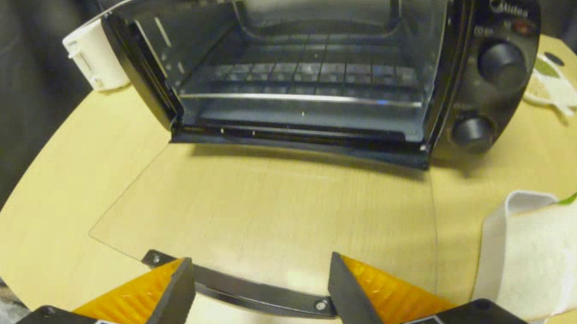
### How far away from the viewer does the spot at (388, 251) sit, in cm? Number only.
21.4

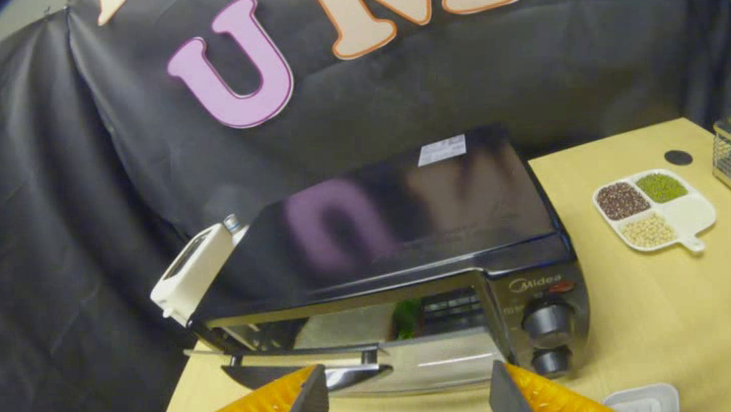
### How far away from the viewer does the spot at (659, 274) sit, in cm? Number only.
25.7

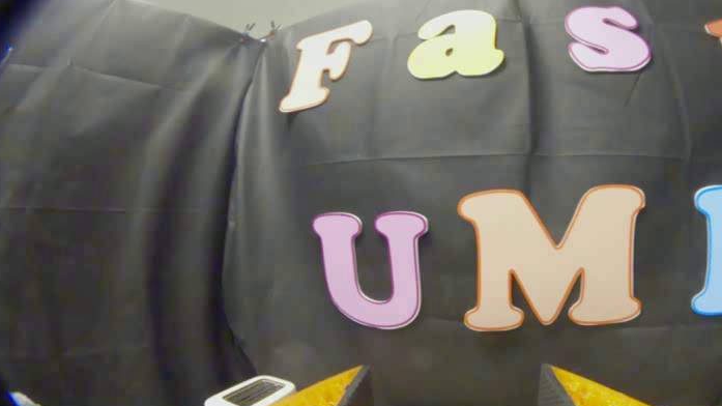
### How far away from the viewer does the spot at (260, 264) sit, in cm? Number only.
94.7

